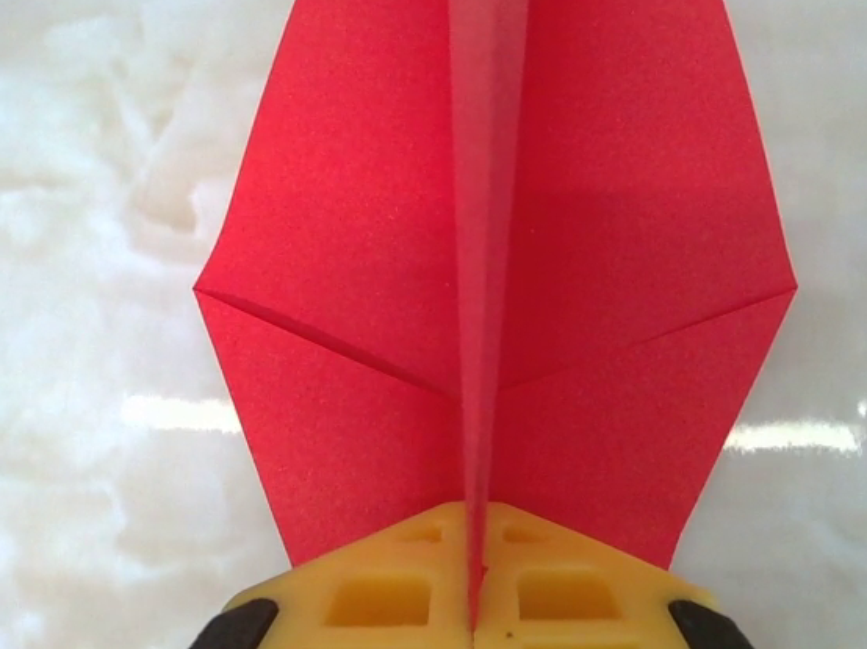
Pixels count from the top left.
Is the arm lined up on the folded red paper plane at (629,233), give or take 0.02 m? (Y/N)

N

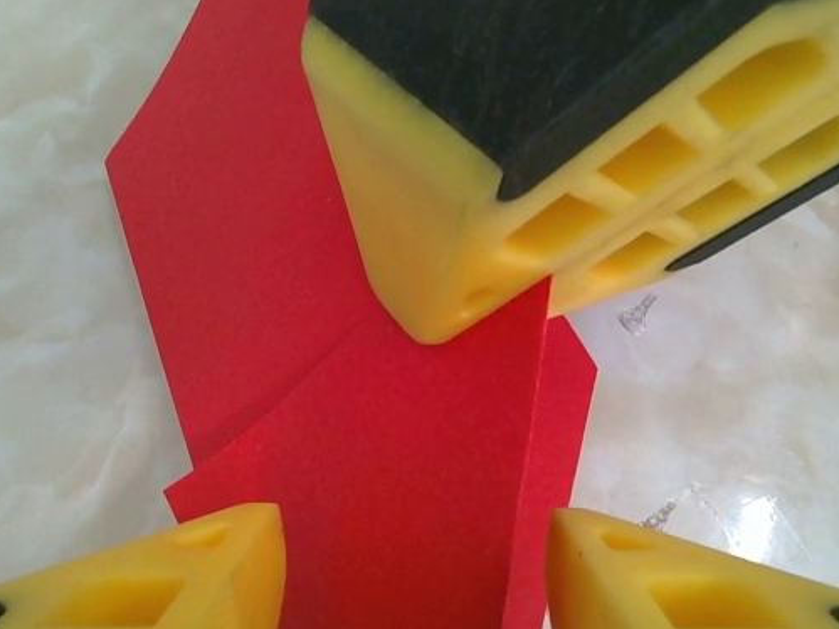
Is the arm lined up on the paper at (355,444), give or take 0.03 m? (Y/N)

Y

